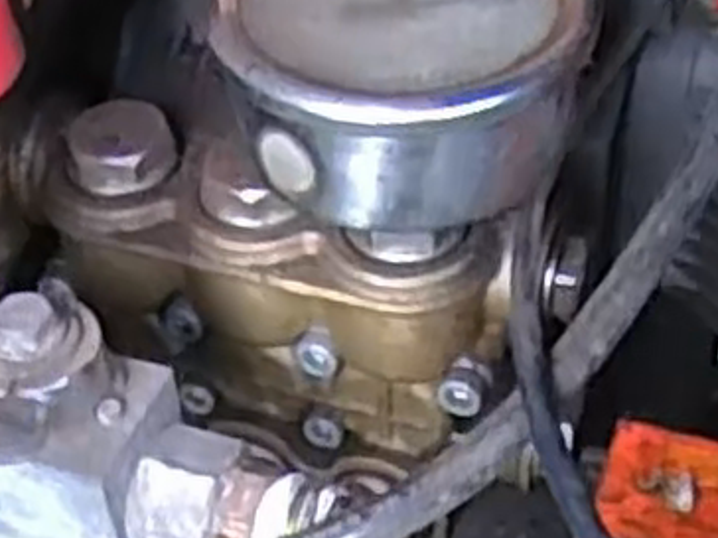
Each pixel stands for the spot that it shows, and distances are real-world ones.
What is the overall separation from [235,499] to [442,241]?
66 mm

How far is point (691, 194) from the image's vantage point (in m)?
0.25

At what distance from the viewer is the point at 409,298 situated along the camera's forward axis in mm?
262

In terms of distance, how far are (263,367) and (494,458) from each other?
84mm

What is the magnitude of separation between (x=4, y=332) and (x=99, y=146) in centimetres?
6.7

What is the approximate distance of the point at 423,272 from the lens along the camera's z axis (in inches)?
10.27

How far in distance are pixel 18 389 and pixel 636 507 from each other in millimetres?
125

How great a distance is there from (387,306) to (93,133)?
73mm

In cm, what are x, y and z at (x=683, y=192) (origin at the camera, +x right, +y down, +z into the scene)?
(5.9, -1.4, 25.0)

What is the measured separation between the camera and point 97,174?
28.0cm

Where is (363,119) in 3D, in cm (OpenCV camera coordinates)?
(0.1, -2.3, 21.4)

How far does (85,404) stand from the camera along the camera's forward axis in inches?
9.09

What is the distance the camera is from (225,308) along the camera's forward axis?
0.940 feet

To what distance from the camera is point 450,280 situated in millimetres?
262

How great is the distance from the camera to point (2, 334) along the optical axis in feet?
0.73

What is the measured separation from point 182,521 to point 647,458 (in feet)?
0.34

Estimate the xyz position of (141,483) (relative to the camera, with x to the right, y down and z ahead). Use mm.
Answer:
(-38, 38, 234)

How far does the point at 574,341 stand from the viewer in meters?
0.24
